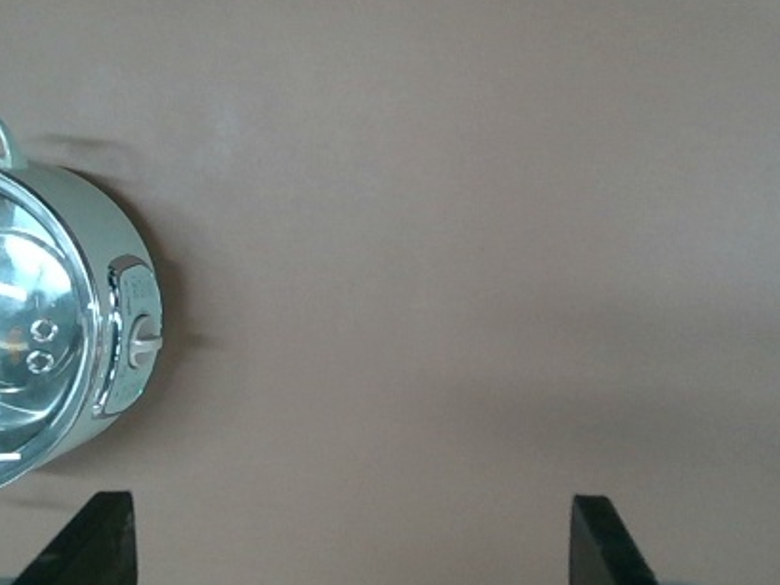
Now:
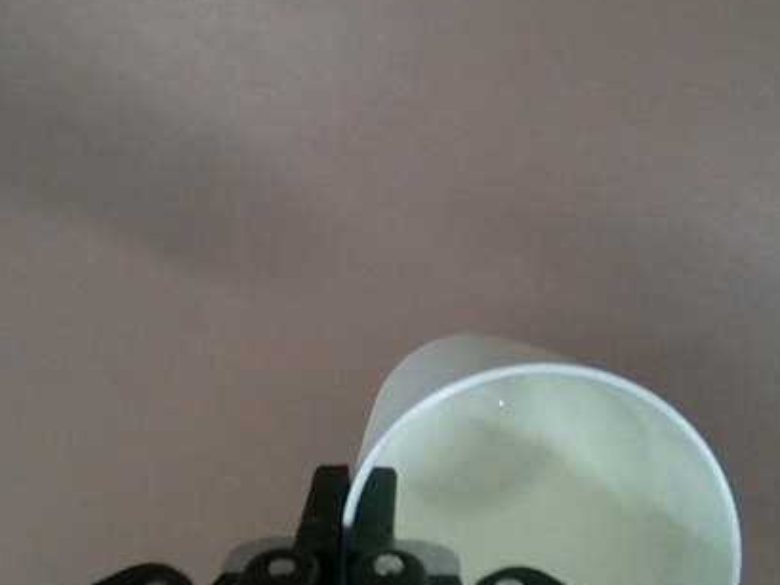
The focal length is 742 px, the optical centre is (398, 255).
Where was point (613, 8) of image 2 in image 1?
[600, 45]
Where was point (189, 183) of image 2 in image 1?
[387, 216]
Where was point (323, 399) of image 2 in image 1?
[503, 324]
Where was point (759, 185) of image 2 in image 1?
[717, 116]
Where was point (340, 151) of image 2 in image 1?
[471, 170]
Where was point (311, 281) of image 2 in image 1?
[476, 252]
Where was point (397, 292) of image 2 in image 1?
[529, 243]
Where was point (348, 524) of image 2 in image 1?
on the gripper
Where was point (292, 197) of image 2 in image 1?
[451, 205]
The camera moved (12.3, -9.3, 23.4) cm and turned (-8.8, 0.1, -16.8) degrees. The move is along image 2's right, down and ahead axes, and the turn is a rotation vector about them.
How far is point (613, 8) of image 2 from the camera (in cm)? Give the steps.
In image 1: (600, 45)
Lens distortion: small
Corrected for the turn = (600, 45) rotated by (8.8, -0.1, 16.8) degrees = (681, -10)
Parallax in x = 681 − 613 = 68 px
Pixels from centre = 681 − 398 = 283 px
Depth = (focal length × move right − pixels from centre × move ahead) ÷ parallax = (742 × 12.3 − 283 × 23.4) ÷ 68 = (9126.6 − 6622.2) ÷ 68 = 2504.4 ÷ 68 = 36.8 cm
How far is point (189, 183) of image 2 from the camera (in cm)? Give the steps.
In image 1: (387, 216)
Lens distortion: small
Corrected for the turn = (387, 216) rotated by (8.8, -0.1, 16.8) degrees = (414, 100)
Parallax in x = 414 − 189 = 225 px
Pixels from centre = 414 − 398 = 16 px
Depth = (focal length × move right − pixels from centre × move ahead) ÷ parallax = (742 × 12.3 − 16 × 23.4) ÷ 225 = (9126.6 − 374.4) ÷ 225 = 8752.2 ÷ 225 = 38.9 cm
